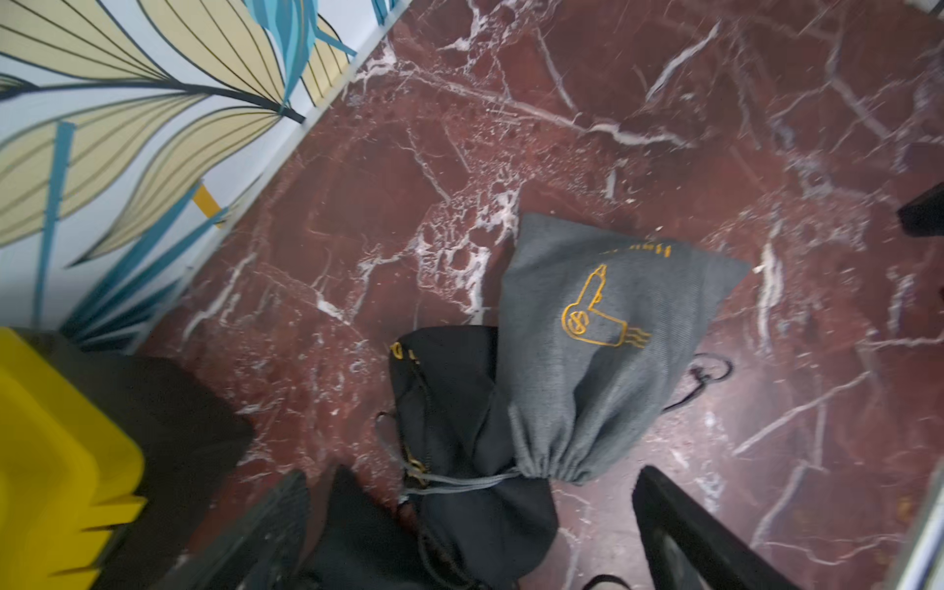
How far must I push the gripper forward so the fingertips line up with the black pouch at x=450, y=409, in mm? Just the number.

106

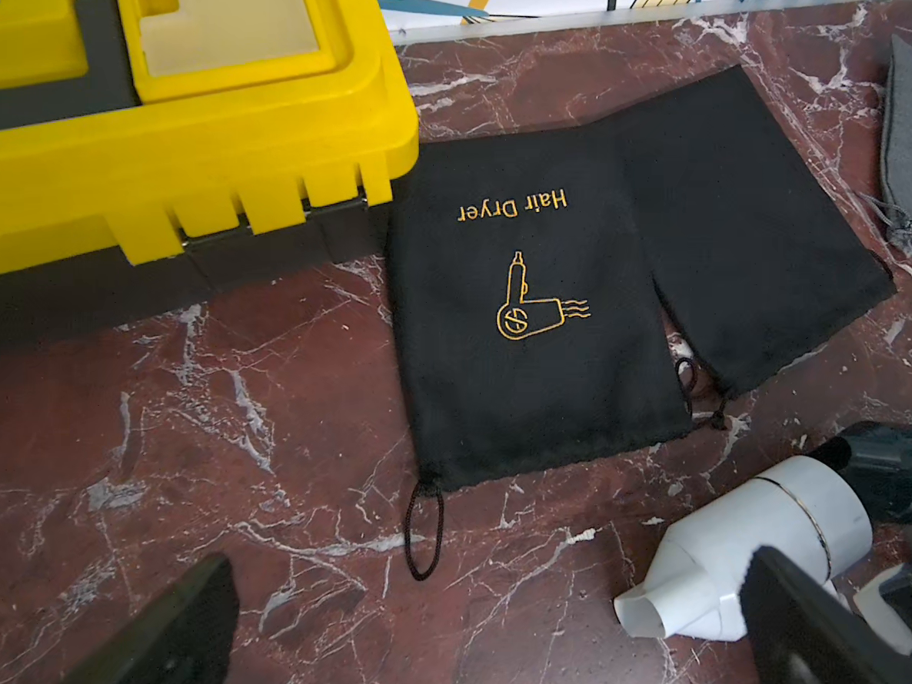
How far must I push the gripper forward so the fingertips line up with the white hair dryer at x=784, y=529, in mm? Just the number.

145

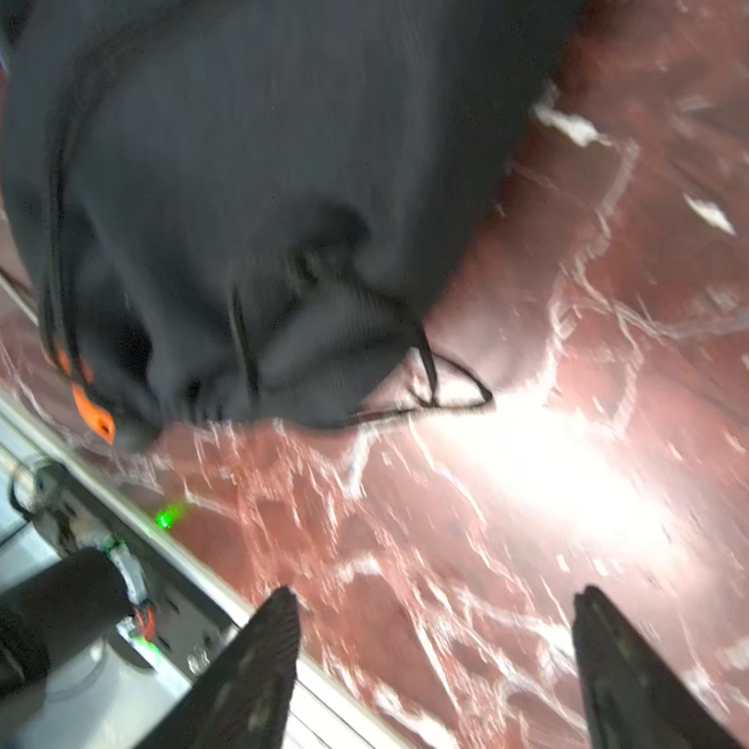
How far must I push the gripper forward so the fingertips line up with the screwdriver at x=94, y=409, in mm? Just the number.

145

